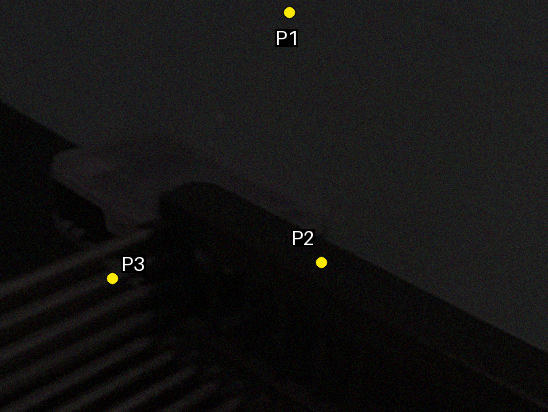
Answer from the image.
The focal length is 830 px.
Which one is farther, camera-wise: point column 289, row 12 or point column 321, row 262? Point column 289, row 12.
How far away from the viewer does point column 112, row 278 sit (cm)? 39.5 cm.
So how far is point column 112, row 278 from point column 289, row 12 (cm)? 18.0 cm.
